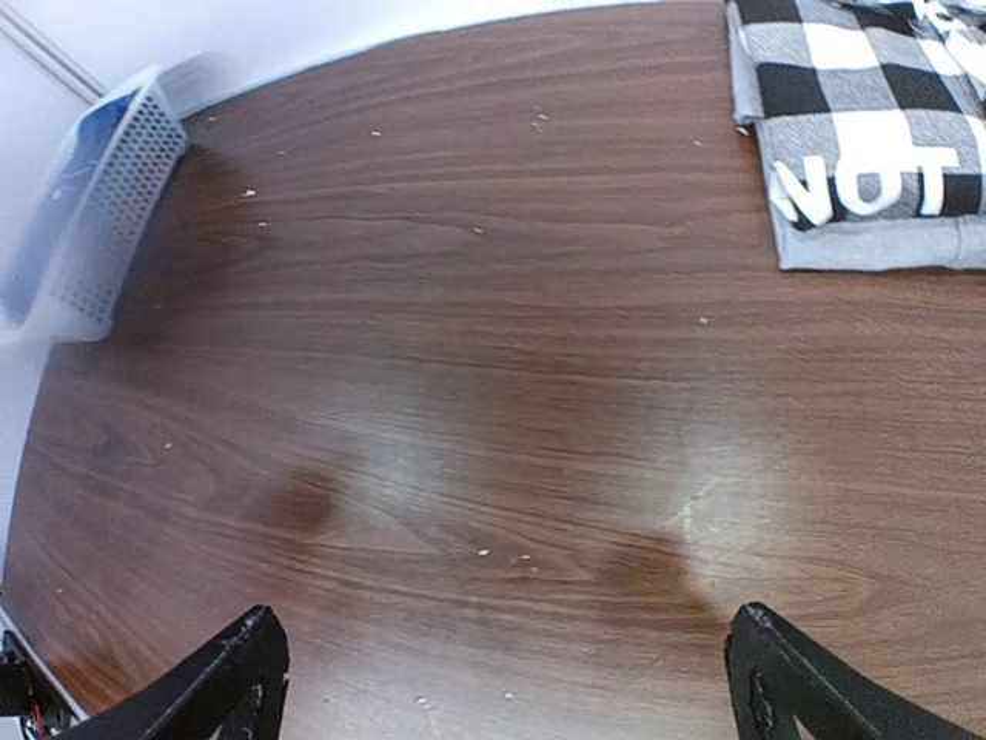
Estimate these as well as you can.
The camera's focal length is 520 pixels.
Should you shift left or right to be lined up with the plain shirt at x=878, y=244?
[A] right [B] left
A
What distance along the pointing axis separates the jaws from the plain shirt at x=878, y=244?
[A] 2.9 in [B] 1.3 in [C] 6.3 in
C
